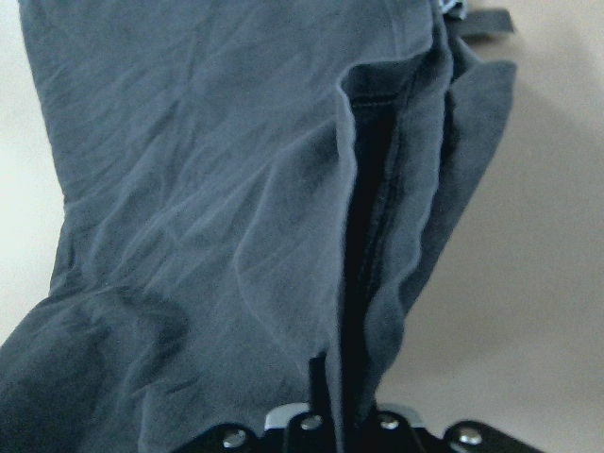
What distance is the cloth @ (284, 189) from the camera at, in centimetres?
20.9

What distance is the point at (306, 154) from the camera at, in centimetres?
21.1

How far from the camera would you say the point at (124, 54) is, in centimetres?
32.7

